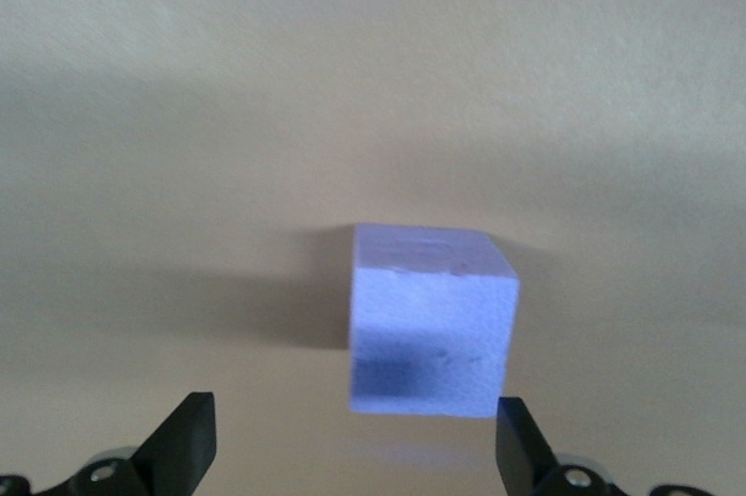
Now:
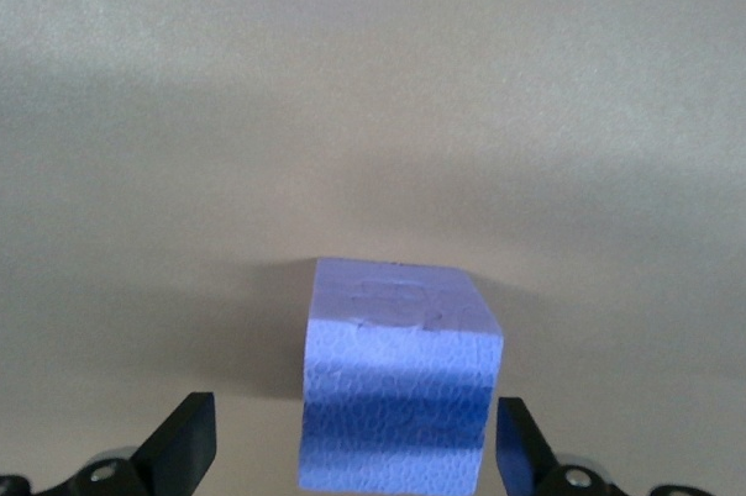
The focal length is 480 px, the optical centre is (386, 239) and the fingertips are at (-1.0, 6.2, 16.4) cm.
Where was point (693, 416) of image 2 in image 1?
[694, 359]
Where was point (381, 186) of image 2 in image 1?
[408, 160]
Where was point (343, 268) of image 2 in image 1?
[379, 231]
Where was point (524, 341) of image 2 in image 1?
[537, 293]
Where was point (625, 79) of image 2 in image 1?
[623, 57]
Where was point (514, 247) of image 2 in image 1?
[527, 210]
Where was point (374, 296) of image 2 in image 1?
[408, 251]
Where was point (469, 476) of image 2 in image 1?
[493, 399]
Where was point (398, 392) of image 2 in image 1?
[432, 328]
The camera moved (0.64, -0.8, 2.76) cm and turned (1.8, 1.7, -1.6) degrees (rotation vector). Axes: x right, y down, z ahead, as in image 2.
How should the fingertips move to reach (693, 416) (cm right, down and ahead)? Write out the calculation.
In image 1: (694, 359)
Lens distortion: small
Corrected for the turn = (694, 359) rotated by (-1.8, -1.7, 1.6) degrees = (673, 381)
Parallax in y = 381 - 416 = -35 px
Pixels from centre = 381 - 239 = 142 px
Depth = (focal length * move down - pixels from centre * move ahead) / parallax = (480 * (-0.8) - 142 * 2.76) / (-35) = (-384 - 391.92) / (-35) = -775.92 / (-35) = 22.2 cm
Right of the camera ≈ 14.4 cm
Down from the camera ≈ 8.3 cm
Offset = (right, down, depth) - fingertips = (14.4, 8.3, 22.2) - (-1.0, 6.2, 16.4) = (15.4, 2.1, 5.8) cm
Would the fingertips close on that exact spot? no
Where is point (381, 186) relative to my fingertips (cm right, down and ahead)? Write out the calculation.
In image 1: (408, 160)
Lens distortion: small
Corrected for the turn = (408, 160) rotated by (-1.8, -1.7, 1.6) degrees = (396, 176)
Parallax in x = 396 - 381 = 15 px
Pixels from centre = 396 - 386 = 10 px
Depth = (focal length * move right - pixels from centre * move ahead) / parallax = (480 * 0.64 - 10 * 2.76) / 15 = (307.2 - 27.6) / 15 = 279.6 / 15 = 18.6 cm
Right of the camera = (x - centre x) * depth / focal length = (381 - 386) * 18.6 / 480 = -0.2 cm
Down from the camera = (y - centre y) * depth / focal length = (186 - 239) * 18.6 / 480 = -2.1 cm
Offset = (right, down, depth) - fingertips = (-0.2, -2.1, 18.6) - (-1.0, 6.2, 16.4) = (0.8, -8.3, 2.2) cm
Would the fingertips close on that exact spot? no
